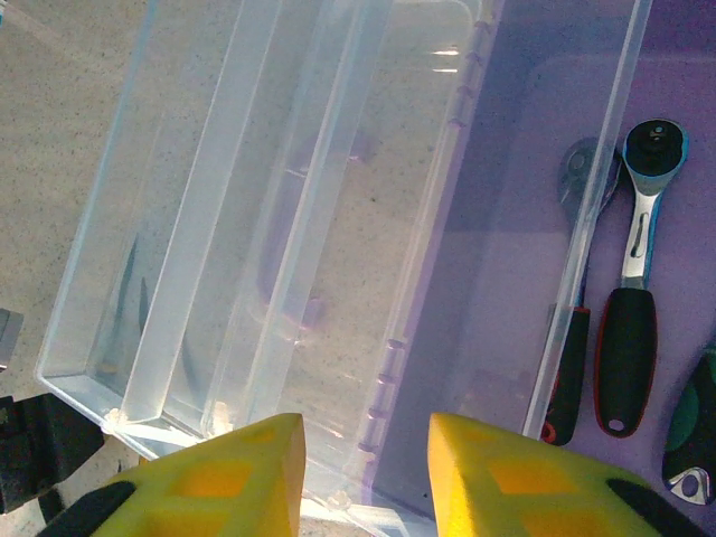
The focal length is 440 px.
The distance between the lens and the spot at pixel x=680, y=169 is 21.3 cm.
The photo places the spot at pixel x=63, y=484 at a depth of 37.2 cm.
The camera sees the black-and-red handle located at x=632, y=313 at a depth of 19.9 cm.
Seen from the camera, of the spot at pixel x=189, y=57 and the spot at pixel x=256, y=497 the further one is the spot at pixel x=189, y=57.
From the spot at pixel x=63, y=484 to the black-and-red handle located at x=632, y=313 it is 44.8 cm.
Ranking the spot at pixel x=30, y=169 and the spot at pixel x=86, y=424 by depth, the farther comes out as the spot at pixel x=30, y=169.
